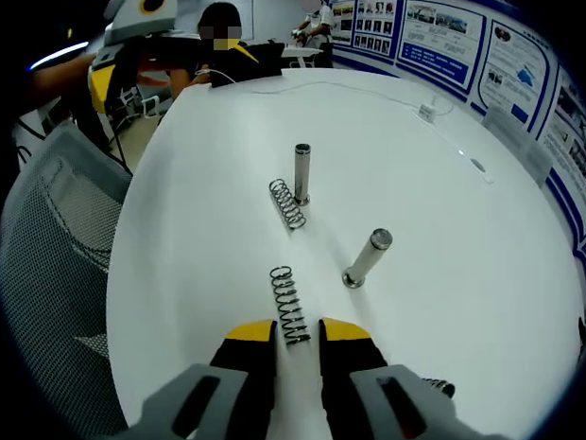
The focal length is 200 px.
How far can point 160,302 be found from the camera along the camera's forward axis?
4.82 inches

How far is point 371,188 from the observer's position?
19.6 centimetres

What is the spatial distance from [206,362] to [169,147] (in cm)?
30.0

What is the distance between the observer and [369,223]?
0.554 feet

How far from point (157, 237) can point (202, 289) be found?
7.7 cm

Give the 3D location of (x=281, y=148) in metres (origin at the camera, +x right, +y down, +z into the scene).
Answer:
(-0.015, -0.090, 0.239)

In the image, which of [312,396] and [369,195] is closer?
[312,396]

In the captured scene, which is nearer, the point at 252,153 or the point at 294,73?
the point at 252,153

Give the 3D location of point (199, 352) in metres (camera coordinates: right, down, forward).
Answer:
(-0.065, 0.090, 0.103)

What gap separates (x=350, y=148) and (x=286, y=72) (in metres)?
0.54

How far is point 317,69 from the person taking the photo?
615 mm

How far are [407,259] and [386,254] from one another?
0.02m

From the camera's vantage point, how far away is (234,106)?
0.34 m

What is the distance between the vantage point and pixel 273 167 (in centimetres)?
21.4

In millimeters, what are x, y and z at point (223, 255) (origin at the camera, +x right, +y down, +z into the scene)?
(-55, 28, 150)

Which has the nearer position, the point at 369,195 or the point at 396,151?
the point at 369,195

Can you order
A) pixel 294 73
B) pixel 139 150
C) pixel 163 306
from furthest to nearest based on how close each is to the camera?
pixel 139 150
pixel 294 73
pixel 163 306

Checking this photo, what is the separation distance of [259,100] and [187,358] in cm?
42.9

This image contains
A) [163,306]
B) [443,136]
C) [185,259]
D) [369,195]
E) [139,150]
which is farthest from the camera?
[139,150]

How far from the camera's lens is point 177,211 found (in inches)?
6.99

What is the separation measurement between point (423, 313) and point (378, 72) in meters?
3.42

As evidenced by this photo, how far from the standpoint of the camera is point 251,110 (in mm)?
322

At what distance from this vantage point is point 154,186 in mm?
203
